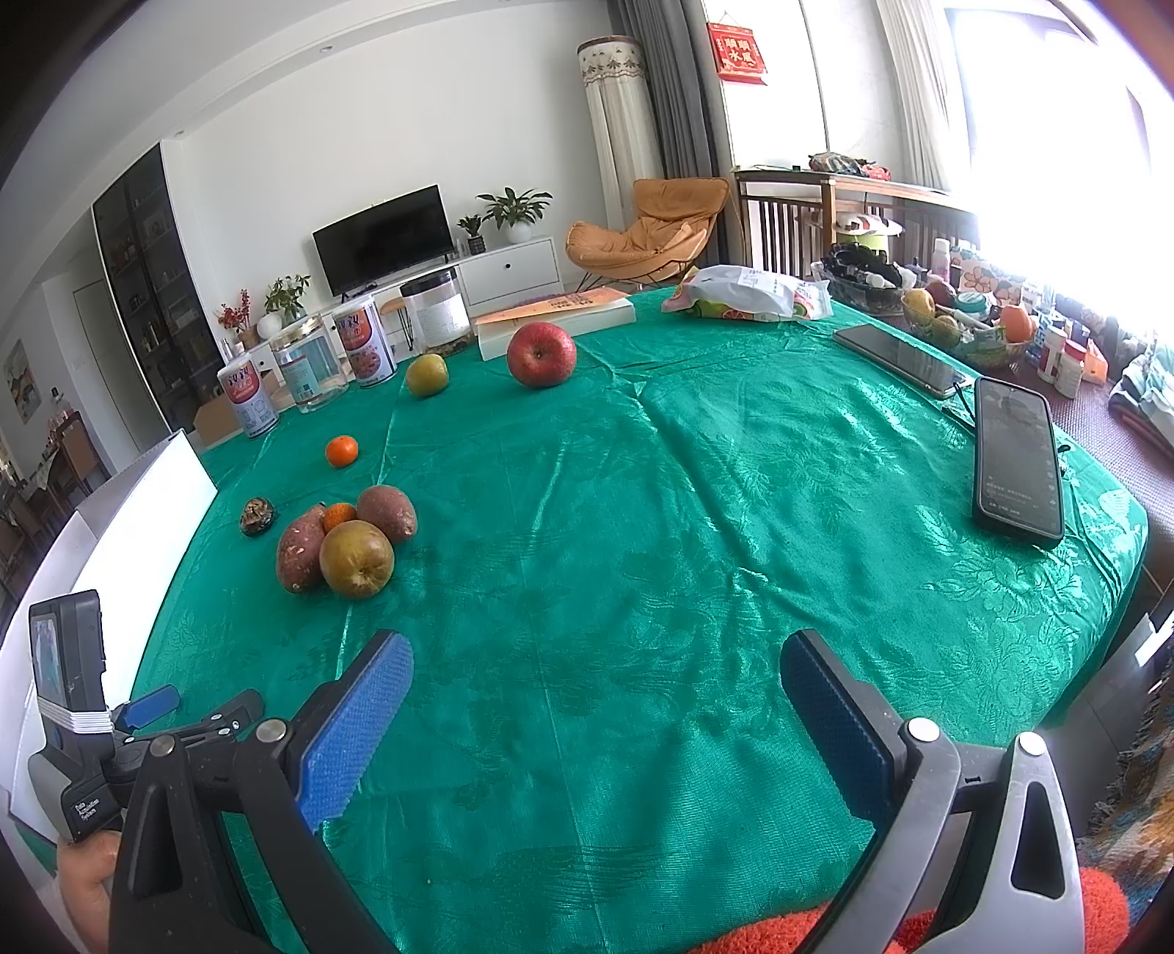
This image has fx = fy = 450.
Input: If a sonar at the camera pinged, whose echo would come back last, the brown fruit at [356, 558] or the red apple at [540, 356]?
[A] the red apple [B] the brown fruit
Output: A
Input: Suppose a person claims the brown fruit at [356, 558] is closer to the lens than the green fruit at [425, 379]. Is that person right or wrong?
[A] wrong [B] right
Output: B
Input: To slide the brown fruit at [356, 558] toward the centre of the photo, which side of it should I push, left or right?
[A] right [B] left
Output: B
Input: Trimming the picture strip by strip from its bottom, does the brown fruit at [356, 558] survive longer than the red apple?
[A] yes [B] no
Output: B
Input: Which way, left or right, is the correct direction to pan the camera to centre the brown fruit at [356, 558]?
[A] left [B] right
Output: A
